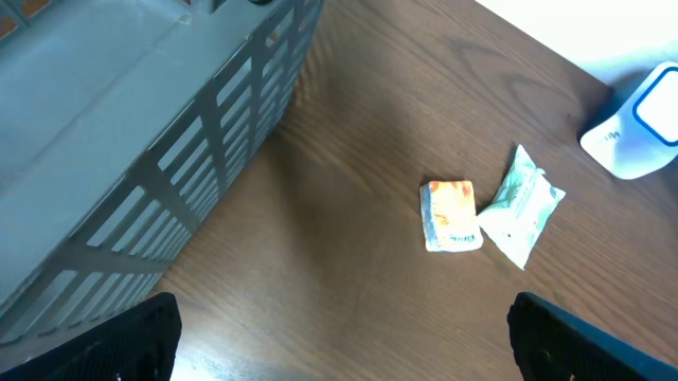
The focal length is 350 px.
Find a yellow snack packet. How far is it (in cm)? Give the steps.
Position in the image: (448, 201)
Endpoints: (446, 182), (455, 251)
Span in pixels = sqrt((455 - 446)**2 + (251 - 182)**2) = 70 px
True span ~ 7.3 cm
Distance = focal length * true span / span in pixels = 350 * 7.3 / 70 = 36.5 cm
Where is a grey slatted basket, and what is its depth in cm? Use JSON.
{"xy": [95, 275], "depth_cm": 15.3}
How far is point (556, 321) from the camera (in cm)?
7.4
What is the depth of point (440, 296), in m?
0.367
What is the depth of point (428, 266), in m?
0.374
